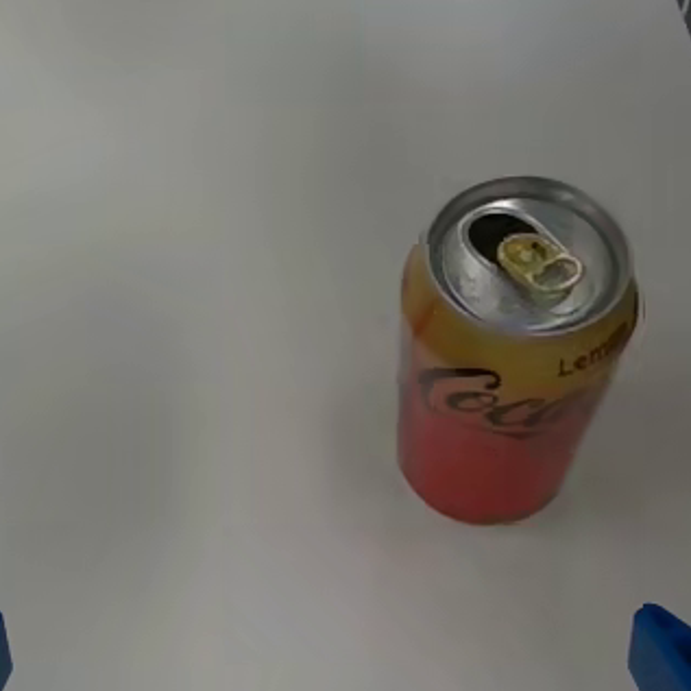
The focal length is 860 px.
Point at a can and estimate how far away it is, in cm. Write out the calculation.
Location: (515, 354)
Endpoints: (402, 347), (622, 354)
Apparent size = sqrt((622 - 402)^2 + (354 - 347)^2) = 220 px
True size ≈ 6.1 cm
Depth = focal length * true size / apparent size = 860 * 6.1 / 220 = 23.8 cm
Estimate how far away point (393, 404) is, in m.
0.345
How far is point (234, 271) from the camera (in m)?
0.385
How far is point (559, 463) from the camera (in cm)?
28.0
